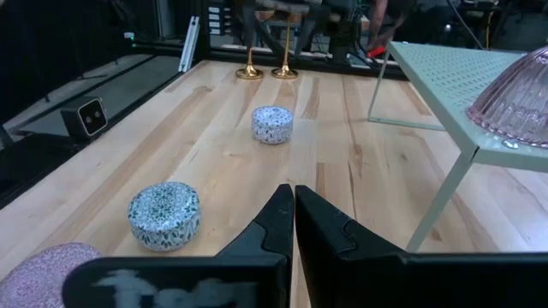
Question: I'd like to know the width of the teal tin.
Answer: 0.060 m

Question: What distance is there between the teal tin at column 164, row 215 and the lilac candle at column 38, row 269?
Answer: 0.088 m

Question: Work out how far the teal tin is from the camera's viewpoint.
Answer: 0.235 m

